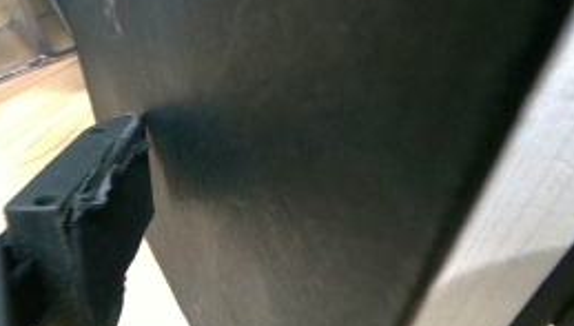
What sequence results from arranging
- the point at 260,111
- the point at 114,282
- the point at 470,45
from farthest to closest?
1. the point at 114,282
2. the point at 260,111
3. the point at 470,45

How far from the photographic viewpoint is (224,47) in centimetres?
6.2

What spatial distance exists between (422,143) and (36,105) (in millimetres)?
222

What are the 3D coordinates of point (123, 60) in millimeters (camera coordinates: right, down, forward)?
(-37, -23, 108)

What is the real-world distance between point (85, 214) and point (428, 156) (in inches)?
2.20

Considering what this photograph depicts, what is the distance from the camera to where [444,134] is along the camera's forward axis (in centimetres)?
3.6

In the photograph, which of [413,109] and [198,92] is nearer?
[413,109]

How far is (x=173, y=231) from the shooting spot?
0.388 ft

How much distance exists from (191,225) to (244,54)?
5.3cm

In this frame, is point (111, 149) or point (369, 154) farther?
point (111, 149)

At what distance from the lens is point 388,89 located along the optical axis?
4.0cm

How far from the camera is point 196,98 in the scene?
0.251ft

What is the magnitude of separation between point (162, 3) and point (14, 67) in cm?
19.6

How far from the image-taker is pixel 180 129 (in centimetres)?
8.8

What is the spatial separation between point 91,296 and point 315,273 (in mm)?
38

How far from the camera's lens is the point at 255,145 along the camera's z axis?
0.064 m

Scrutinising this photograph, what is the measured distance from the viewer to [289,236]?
0.064m

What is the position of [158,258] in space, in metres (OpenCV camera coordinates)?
(-0.041, 0.031, 0.155)

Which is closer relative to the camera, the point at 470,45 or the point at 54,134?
the point at 470,45

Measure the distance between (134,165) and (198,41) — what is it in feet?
0.106

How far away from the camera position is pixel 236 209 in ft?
0.253

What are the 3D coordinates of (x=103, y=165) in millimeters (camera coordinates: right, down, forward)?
(-32, 0, 83)

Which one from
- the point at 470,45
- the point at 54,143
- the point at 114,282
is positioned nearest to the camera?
the point at 470,45
